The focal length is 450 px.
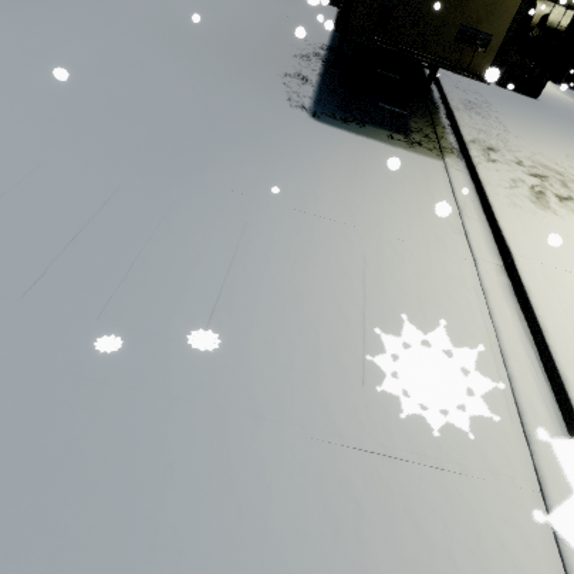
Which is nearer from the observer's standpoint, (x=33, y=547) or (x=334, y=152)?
(x=33, y=547)

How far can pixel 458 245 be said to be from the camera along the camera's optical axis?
5922 millimetres

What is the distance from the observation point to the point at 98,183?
5022 millimetres

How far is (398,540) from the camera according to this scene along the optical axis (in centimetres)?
297

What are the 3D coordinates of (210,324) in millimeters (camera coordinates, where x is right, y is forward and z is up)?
(-632, 3948, -318)

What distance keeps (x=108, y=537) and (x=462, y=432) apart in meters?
2.69

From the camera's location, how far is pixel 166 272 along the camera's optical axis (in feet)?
14.1

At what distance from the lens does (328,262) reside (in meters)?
4.99

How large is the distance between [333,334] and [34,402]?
92.7 inches

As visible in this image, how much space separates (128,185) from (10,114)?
1.86 metres

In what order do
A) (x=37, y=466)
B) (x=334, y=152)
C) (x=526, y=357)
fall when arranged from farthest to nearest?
(x=334, y=152) > (x=526, y=357) > (x=37, y=466)

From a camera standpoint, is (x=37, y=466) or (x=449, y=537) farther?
(x=449, y=537)

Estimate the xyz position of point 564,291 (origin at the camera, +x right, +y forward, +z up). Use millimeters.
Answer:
(3356, 5231, -58)

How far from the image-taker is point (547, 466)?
3.55 m

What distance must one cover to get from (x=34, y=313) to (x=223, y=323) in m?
1.43

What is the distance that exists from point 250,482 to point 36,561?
3.95 ft

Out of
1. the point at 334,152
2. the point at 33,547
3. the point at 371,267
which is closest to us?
the point at 33,547

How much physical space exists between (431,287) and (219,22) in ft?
29.7

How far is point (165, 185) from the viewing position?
5308 mm

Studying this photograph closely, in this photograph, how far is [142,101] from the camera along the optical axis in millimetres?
6745

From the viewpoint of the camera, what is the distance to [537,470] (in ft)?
11.6

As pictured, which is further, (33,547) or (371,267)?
(371,267)

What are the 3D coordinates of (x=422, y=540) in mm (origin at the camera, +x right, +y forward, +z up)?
(916, 3002, -1692)
